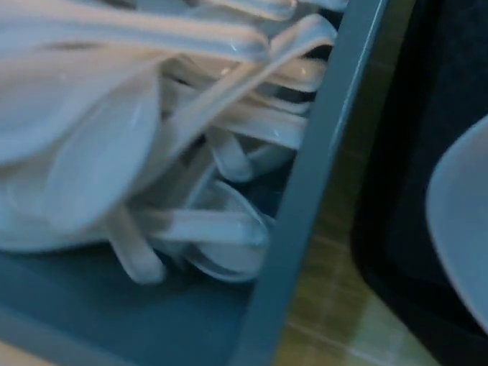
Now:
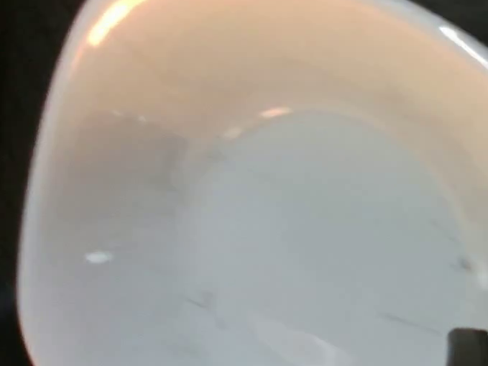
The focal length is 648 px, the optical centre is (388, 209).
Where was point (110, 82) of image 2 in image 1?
out of view
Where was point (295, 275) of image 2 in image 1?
out of view
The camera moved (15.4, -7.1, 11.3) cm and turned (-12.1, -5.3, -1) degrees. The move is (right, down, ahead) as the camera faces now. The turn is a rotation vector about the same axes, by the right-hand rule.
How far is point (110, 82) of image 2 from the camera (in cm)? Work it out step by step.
Same point in image 1: out of view, so can't triangulate
Depth ≈ 14.8 cm
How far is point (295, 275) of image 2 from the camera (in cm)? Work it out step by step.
Same point in image 1: out of view, so can't triangulate
Depth ≈ 16.3 cm
